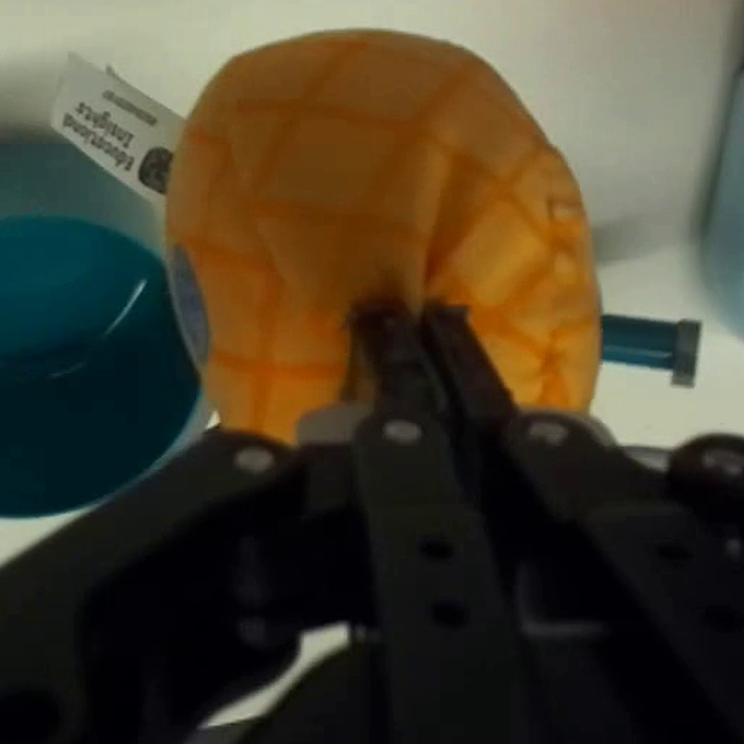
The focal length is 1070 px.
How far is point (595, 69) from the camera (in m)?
0.419
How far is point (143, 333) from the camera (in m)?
0.410
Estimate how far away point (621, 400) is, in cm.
50.0
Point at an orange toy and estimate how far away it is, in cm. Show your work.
Pixel: (372, 180)
Opposite edges: (170, 251), (582, 208)
Apparent size = sqrt((582 - 170)^2 + (251 - 208)^2) = 414 px
Real size: about 7.3 cm
Depth = focal length * real size / apparent size = 1070 * 7.3 / 414 = 18.9 cm
